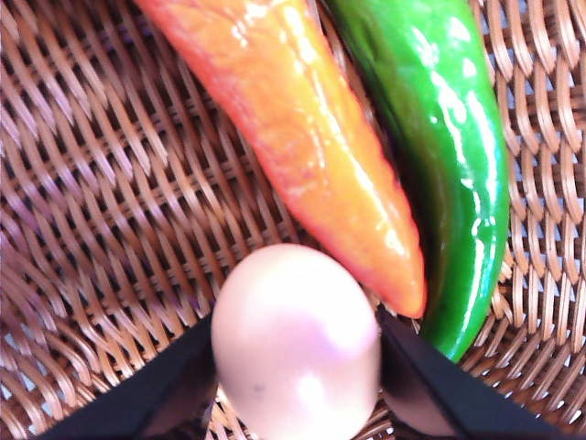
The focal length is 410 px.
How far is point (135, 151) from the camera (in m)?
0.123
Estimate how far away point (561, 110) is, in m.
0.117
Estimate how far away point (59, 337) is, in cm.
12.9
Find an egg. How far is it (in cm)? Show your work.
Position in the image: (296, 338)
Edges: (211, 341), (379, 341)
Size in pixels = 379 - 211 = 168 px
Actual size ≈ 4.1 cm
Distance from the camera = focal length * actual size / size in pixels = 410 * 4.1 / 168 = 10.0 cm
